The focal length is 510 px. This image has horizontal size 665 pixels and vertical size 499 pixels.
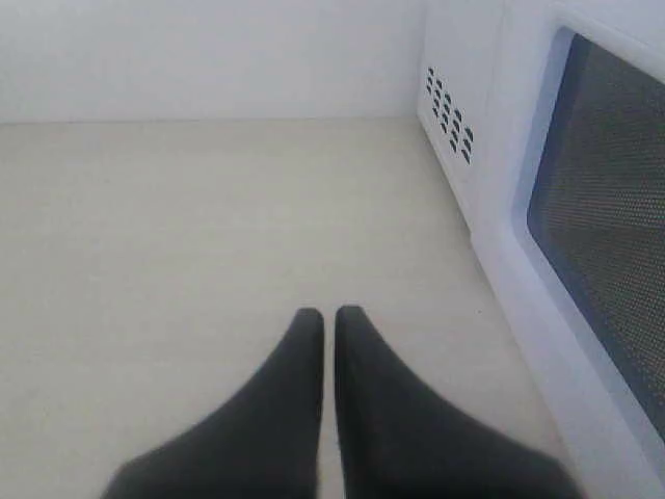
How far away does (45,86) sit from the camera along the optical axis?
2.043 feet

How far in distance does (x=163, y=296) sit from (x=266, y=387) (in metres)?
0.33

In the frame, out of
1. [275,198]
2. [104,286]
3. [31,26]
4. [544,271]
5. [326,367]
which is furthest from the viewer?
[31,26]

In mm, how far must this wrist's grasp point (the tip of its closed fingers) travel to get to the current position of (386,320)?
247

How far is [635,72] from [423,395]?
0.20 meters

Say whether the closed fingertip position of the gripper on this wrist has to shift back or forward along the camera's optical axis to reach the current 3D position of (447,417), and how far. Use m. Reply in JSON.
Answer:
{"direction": "back", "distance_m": 0.049}

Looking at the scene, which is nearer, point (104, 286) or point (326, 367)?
point (326, 367)

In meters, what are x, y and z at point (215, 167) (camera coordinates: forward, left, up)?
(0.550, 0.123, 0.063)

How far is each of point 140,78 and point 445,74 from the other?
0.36 meters

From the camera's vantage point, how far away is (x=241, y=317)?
36.5cm

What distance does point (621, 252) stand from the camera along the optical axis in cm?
22.3

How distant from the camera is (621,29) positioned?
0.676 ft

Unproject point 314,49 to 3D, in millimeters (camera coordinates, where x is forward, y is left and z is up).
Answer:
(599, 19, 207)

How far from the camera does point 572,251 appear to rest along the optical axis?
0.862 feet

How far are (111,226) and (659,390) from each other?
42.1 cm

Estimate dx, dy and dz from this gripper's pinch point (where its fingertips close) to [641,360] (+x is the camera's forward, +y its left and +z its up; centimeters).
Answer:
(9.0, -12.5, -2.2)

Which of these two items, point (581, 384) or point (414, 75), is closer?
point (581, 384)

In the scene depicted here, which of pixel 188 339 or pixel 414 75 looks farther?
pixel 414 75

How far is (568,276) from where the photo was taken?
26.6cm

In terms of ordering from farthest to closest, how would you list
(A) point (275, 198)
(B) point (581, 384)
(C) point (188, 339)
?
(A) point (275, 198) > (C) point (188, 339) > (B) point (581, 384)

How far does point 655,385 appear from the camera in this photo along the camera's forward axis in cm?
20.2

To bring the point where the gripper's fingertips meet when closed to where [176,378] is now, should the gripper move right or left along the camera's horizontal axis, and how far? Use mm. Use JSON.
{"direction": "left", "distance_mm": 98}

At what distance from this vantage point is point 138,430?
0.29 meters

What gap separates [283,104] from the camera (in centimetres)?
63.7

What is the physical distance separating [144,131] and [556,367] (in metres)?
0.53

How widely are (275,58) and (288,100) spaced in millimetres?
52

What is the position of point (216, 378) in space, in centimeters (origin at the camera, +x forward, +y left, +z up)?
(32.1, 7.1, -9.5)
